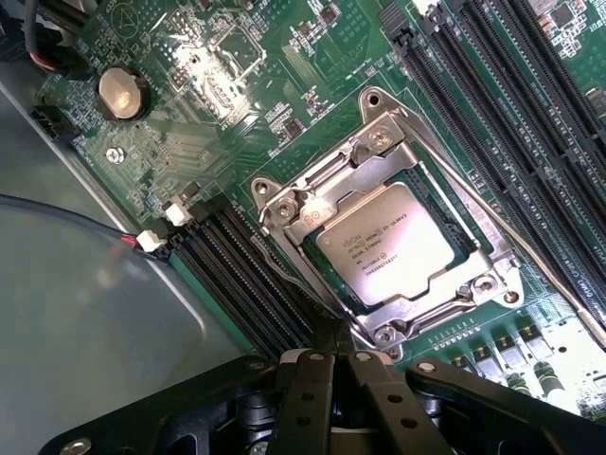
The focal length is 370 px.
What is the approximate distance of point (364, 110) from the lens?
13.7cm

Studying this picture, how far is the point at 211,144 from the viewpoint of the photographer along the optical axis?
0.513 ft

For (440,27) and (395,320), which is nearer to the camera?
(440,27)

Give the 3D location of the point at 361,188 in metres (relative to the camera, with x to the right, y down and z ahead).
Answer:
(0.022, -0.016, 0.140)

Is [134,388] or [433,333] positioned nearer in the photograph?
[134,388]

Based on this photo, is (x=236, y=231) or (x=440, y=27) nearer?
(x=440, y=27)

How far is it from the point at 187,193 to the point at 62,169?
0.189 ft

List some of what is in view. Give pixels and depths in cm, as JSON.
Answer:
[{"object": "metal retention bracket", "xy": [379, 142], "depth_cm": 13.4}, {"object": "green motherboard", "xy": [190, 142], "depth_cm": 15.8}, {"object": "coin battery", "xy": [121, 93], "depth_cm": 15.2}, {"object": "cpu", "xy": [388, 245], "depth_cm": 14.5}]

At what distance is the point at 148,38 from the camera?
0.148m

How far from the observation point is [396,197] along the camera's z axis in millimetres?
139

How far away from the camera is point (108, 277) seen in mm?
154

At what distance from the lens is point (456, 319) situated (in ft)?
0.516

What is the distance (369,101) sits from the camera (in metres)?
0.138

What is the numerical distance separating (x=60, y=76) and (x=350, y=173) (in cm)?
13.5

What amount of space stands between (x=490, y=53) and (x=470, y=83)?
10mm

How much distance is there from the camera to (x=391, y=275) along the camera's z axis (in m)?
0.149

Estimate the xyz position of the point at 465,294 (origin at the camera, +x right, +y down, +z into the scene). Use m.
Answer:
(0.066, 0.025, 0.150)

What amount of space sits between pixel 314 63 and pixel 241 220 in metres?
0.070
